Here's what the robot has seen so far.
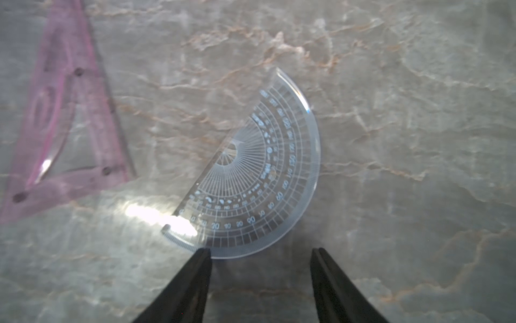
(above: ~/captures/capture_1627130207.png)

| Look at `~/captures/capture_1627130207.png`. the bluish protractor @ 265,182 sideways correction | right: 0.3 centimeters |
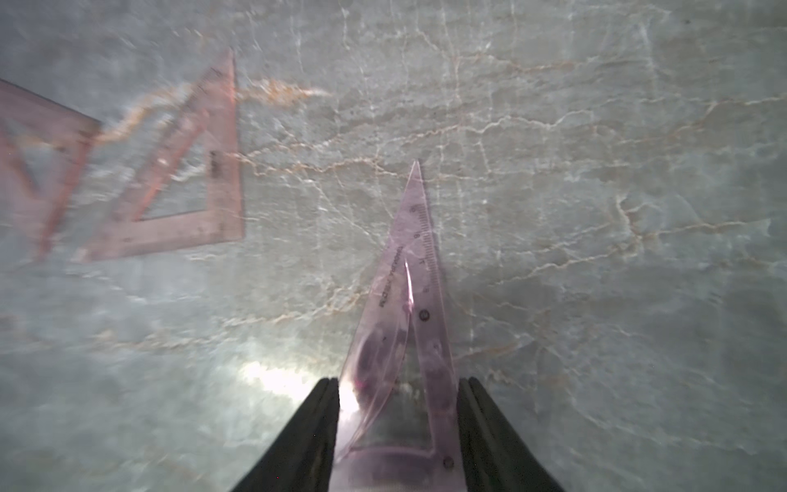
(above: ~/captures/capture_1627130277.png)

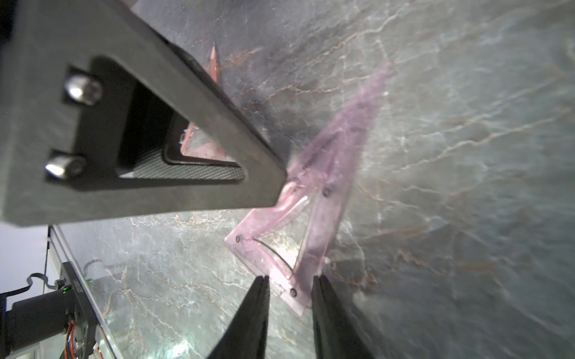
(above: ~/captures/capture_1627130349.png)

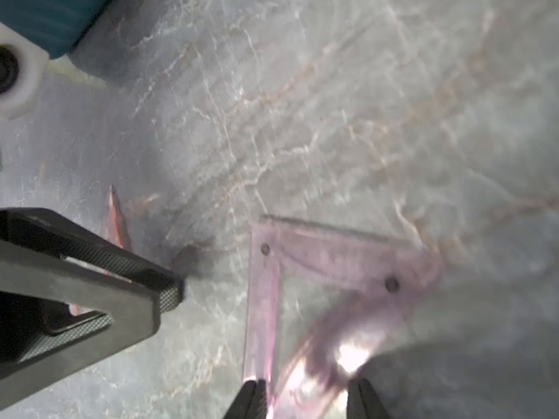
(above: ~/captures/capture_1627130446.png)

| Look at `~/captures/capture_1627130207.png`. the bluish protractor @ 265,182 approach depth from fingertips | 2.2 centimeters |
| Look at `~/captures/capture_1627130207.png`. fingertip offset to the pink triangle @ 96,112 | left: 8.8 centimeters, up: 6.5 centimeters, forward: 3.3 centimeters |
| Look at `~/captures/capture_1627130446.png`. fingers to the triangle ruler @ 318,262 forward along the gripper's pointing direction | 2.8 centimeters |
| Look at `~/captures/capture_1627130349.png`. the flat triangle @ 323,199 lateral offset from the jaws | right: 1.7 centimeters |
